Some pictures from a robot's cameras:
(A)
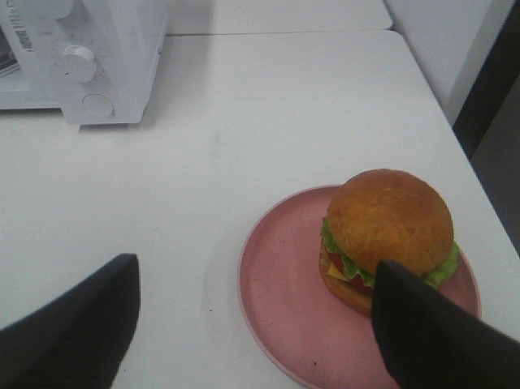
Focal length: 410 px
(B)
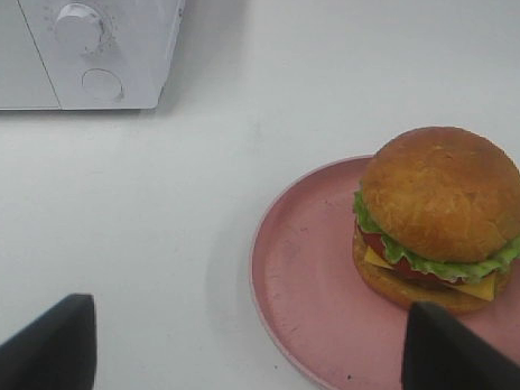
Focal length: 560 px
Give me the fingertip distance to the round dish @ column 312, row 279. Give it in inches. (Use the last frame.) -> My estimate: 11.3 inches.
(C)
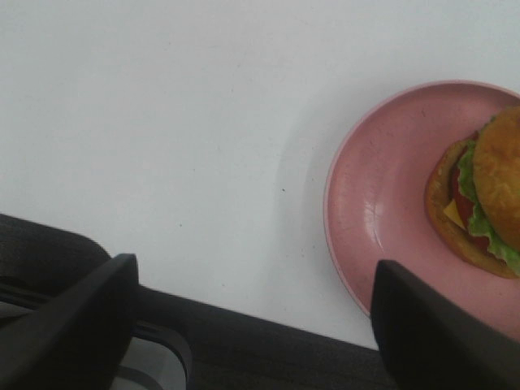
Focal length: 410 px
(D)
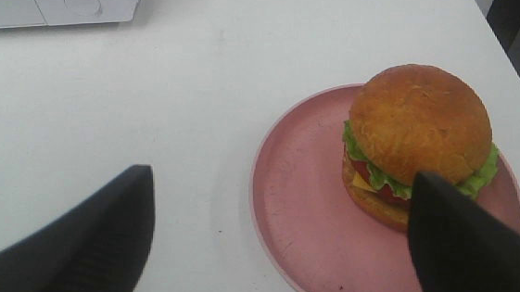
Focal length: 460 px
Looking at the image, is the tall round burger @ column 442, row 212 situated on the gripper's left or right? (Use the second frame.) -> I'd say right.
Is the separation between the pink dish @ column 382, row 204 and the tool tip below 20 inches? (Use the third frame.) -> yes
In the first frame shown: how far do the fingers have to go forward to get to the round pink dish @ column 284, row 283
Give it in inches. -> 8.4 inches forward.
